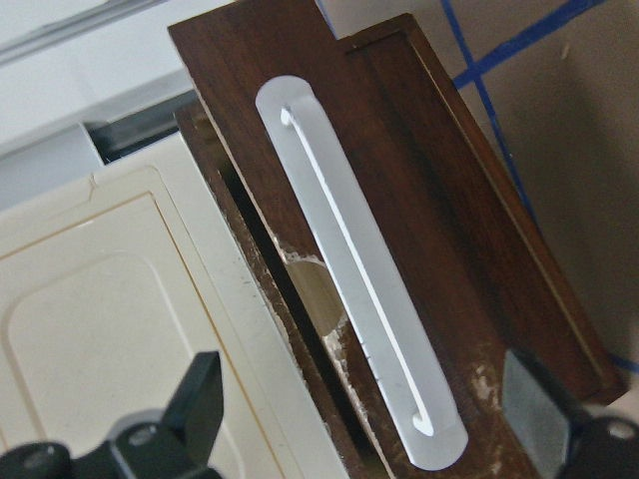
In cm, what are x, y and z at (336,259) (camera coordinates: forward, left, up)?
(21.5, -0.4, -1.0)

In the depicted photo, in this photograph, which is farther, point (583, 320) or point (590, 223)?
point (583, 320)

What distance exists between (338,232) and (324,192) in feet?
0.075

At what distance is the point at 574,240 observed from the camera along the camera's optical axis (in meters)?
0.324

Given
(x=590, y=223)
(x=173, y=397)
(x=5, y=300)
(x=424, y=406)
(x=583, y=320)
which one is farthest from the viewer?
(x=583, y=320)

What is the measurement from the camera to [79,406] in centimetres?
32.0

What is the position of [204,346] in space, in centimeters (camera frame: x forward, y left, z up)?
(33.1, 8.7, -7.7)

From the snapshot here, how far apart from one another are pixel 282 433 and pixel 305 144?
0.220 m

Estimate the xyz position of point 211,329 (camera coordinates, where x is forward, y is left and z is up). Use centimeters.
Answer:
(33.4, 8.3, -6.6)

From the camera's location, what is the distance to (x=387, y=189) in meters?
0.239

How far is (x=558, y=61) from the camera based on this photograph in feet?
0.863

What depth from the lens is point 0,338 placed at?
1.050 ft

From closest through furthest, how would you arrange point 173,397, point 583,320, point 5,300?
point 173,397 < point 5,300 < point 583,320

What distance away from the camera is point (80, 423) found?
31.8 centimetres

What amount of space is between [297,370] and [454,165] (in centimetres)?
19.3

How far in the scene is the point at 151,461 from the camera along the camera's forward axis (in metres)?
0.089

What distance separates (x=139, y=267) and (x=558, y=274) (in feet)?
1.010

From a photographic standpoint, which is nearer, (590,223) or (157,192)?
(590,223)

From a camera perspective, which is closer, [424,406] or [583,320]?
[424,406]

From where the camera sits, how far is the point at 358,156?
0.236m

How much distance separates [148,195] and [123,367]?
12.5 cm

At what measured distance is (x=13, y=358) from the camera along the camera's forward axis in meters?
0.319

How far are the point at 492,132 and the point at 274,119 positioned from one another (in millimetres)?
198
